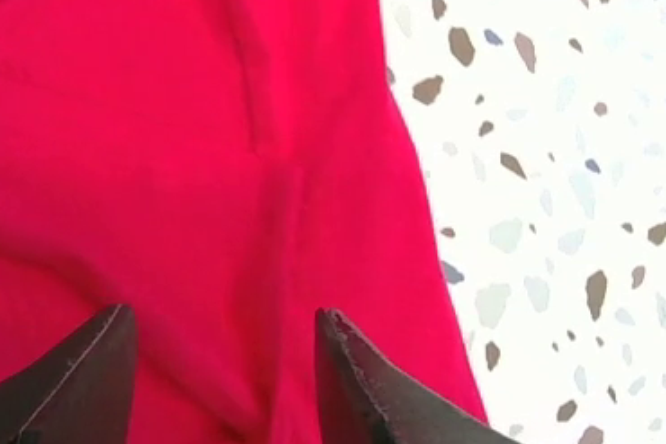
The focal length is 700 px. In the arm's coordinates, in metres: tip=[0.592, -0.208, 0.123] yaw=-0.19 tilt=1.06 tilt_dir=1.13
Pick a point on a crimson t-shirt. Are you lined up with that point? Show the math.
Crimson t-shirt: at (35, 126)
Spot straight below the gripper: (116, 321)
Offset right in the image ≈ -0.030 m
Offset up in the image ≈ 0.064 m
Image right, in the arm's axes = (cos(yaw), sin(yaw)) = (cos(-0.19), sin(-0.19)) = (0.982, -0.189)
Image up, in the arm's axes = (-sin(yaw), cos(yaw)) = (0.189, 0.982)
Move = offset right · image right + offset up · image up = -0.030 · (0.982, -0.189) + 0.064 · (0.189, 0.982) = (-0.017, 0.069) m
Goal = tip + move = (0.592, -0.208) + (-0.017, 0.069) = (0.575, -0.139) m
Distance to move = √((-0.017)² + 0.069²) = 0.071 m
Lined up (within 0.02 m)? 0.071 ≥ 0.02, so no
